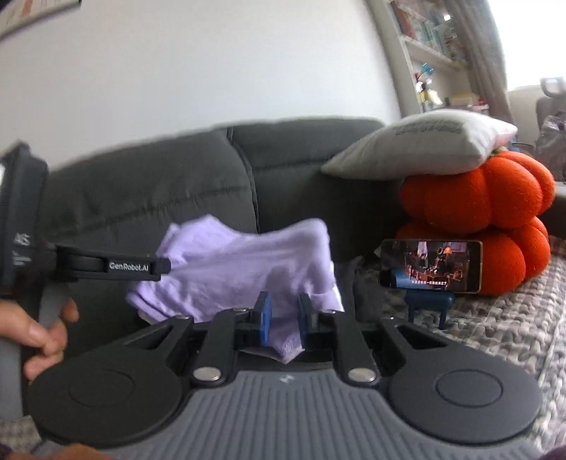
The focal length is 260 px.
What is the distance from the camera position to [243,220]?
521 mm

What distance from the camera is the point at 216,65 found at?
2.354 ft

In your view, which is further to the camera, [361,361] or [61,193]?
[61,193]

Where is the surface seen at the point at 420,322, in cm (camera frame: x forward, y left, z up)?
(35.9, -21.7, -14.6)

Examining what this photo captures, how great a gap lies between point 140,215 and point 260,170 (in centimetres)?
28.8

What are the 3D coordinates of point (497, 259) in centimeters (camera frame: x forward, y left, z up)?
(33.1, -35.7, -4.7)

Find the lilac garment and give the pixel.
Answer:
(248,261)

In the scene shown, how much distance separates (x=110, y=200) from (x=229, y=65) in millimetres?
592

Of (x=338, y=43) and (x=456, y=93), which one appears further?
(x=456, y=93)

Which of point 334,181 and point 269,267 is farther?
point 334,181

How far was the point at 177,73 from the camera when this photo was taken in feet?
2.175

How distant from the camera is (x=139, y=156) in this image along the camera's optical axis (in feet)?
1.621

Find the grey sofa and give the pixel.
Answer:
(148, 197)

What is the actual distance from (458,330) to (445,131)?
310 mm

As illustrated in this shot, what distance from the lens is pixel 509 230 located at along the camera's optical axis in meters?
0.354

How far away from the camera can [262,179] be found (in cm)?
59.3

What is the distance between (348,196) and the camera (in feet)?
2.034

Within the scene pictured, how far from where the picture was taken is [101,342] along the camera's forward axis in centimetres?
34.5

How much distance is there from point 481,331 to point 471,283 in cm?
7.4
